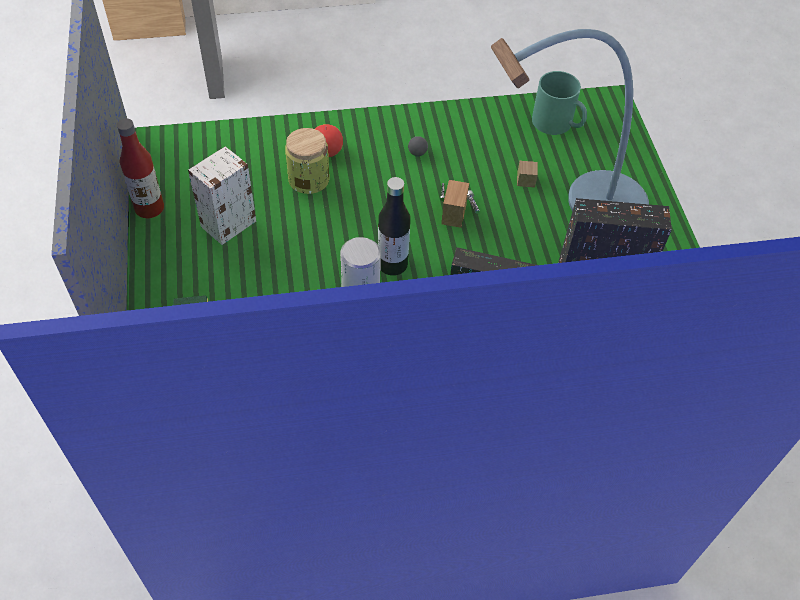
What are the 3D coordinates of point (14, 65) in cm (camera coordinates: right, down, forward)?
(-136.2, -82.8, 319.5)

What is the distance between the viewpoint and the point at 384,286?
1.03 metres

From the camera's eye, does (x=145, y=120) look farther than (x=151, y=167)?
Yes

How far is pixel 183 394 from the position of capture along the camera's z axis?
1.13m

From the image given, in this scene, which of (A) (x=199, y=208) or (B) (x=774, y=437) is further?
(A) (x=199, y=208)

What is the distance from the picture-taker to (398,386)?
119.7 cm

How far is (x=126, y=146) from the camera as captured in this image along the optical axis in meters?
1.70

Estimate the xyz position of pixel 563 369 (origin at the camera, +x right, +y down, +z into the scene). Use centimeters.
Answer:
(22.2, 9.5, 123.1)

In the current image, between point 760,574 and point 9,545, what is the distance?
71.91 inches

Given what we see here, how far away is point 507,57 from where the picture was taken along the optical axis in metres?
1.47

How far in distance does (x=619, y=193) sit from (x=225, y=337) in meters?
1.11

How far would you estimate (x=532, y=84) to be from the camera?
322.0cm

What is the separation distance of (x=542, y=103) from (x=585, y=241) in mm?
453

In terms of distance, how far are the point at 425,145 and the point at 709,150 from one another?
150.1 centimetres

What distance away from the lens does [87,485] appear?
50.56 inches

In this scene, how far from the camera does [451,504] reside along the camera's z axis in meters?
1.56

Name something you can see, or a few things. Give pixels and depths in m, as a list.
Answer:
- jar (307, 160): 1.812 m
- box (223, 195): 1.712 m

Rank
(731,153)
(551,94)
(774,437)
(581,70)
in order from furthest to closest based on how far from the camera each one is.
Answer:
(581,70)
(731,153)
(551,94)
(774,437)
